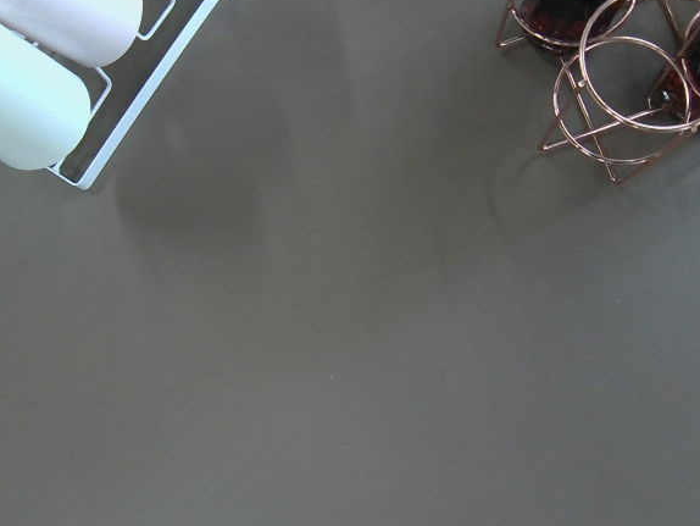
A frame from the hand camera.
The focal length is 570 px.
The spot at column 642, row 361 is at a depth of 40cm.
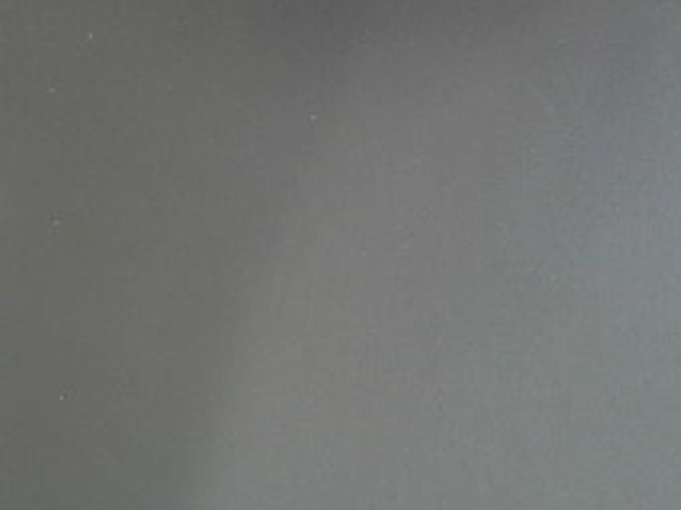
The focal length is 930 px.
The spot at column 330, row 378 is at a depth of 34cm.
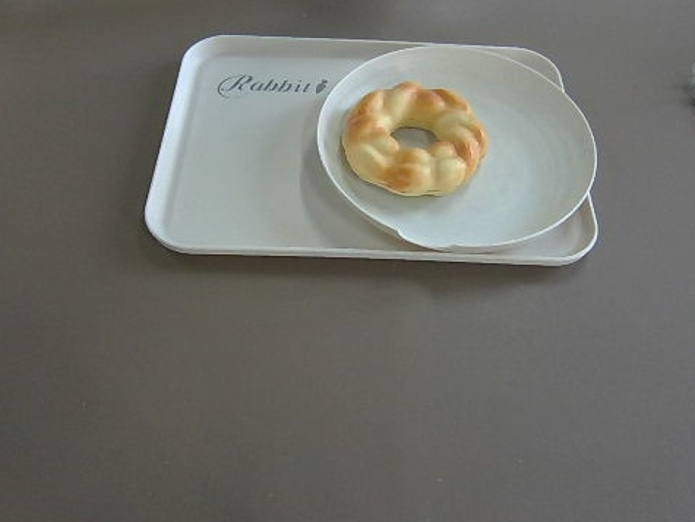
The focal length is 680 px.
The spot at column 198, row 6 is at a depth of 61cm.
